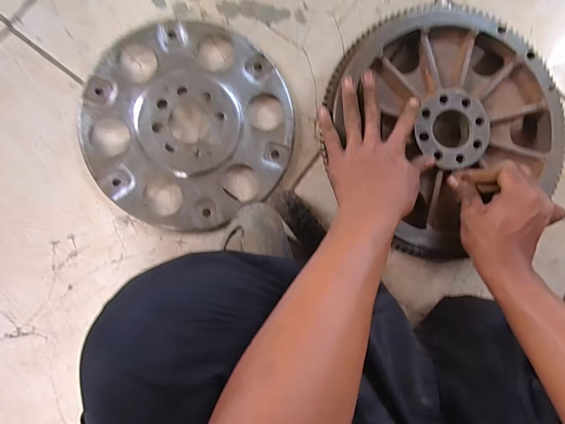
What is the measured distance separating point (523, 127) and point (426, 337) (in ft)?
1.097

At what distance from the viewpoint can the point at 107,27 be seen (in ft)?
1.415

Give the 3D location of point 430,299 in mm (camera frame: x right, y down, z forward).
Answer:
(202, 120, 458)

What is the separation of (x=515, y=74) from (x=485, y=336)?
1.103 feet

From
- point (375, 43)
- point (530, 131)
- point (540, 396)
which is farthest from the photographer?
point (530, 131)

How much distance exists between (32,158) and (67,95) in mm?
90

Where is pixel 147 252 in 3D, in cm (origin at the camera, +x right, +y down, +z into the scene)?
(-17.1, 5.2, 42.9)

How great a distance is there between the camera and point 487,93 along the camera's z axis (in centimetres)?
43.6

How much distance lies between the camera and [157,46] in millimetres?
430

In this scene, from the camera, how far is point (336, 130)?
1.337ft

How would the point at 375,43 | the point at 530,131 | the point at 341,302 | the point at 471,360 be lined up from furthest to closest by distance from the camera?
the point at 530,131 → the point at 375,43 → the point at 471,360 → the point at 341,302

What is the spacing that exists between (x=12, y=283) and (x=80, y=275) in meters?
0.084

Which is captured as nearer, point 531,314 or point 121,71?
point 531,314

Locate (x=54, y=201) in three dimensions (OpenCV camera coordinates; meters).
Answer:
(-0.283, -0.013, 0.421)

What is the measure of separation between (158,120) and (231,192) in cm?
12.7

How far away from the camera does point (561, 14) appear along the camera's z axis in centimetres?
49.3

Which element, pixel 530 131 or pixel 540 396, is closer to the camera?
pixel 540 396

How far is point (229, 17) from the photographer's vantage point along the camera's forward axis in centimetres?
44.8

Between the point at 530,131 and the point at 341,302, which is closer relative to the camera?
the point at 341,302

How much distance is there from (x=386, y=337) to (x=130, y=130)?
1.264ft

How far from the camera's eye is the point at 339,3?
0.463 m

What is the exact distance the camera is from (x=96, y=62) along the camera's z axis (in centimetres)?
42.7

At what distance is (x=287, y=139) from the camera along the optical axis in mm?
442
